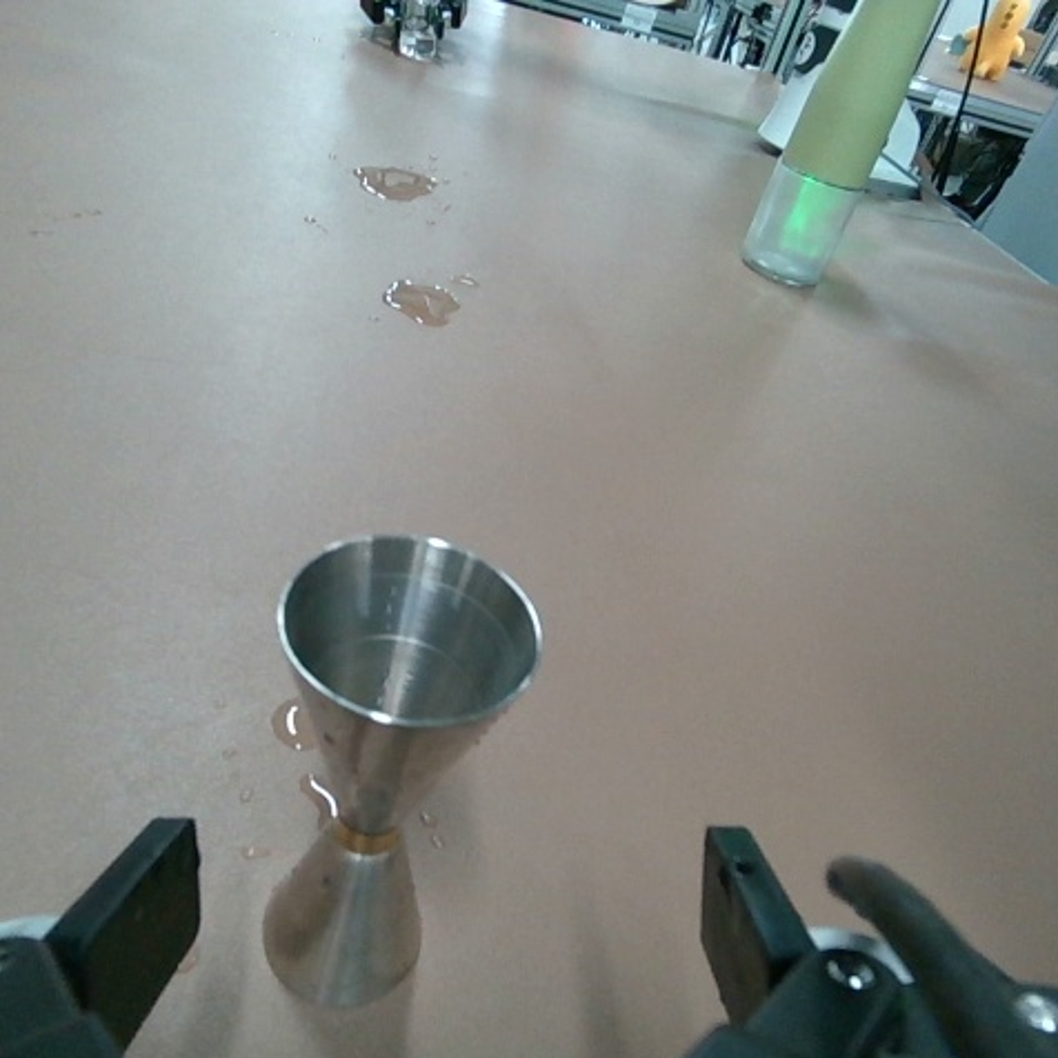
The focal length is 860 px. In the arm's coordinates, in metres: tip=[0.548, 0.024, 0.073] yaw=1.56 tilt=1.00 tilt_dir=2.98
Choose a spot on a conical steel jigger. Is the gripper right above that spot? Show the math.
Conical steel jigger: at (412, 643)
Spot straight below the gripper: (397, 1032)
Gap right in the picture ≈ -0.012 m
Gap up in the picture ≈ 0.038 m
Picture right, in the arm's axes = (cos(yaw), sin(yaw)) = (cos(1.56), sin(1.56)) = (0.011, 1.000)
Picture up, in the arm's axes = (-sin(yaw), cos(yaw)) = (-1.000, 0.011)
Move = gap right * picture right + gap up * picture up = -0.012 * (0.011, 1.000) + 0.038 * (-1.000, 0.011) = (-0.038, -0.012) m
Goal = tip + move = (0.548, 0.024) + (-0.038, -0.012) = (0.510, 0.012) m
Distance to move = sqrt((-0.038)^2 + (-0.012)^2) = 0.040 m
Lined up (within 0.02 m)? 0.040 >= 0.02, so no
